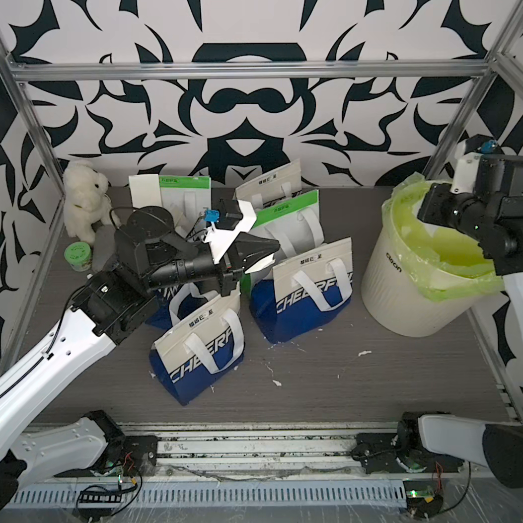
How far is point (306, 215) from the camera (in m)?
0.85
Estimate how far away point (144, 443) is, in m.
0.76
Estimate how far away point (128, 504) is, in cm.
69.3
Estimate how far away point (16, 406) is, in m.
0.40
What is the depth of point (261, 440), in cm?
77.5
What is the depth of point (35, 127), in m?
1.08
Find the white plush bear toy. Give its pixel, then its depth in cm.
(87, 201), 97.5 cm
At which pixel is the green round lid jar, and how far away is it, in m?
(78, 257), 1.008 m
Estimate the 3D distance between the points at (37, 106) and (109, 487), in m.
0.95
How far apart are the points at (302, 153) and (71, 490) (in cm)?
103.1
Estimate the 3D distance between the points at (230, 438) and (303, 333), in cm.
27.5
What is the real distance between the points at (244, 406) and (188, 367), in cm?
20.4
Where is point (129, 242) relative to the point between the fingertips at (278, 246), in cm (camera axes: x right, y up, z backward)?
-19.1, 1.1, 12.9
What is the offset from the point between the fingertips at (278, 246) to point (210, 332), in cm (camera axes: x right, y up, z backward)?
-11.0, -16.6, -13.3
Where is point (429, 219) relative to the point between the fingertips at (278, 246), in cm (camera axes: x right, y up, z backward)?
24.8, 4.1, -3.8
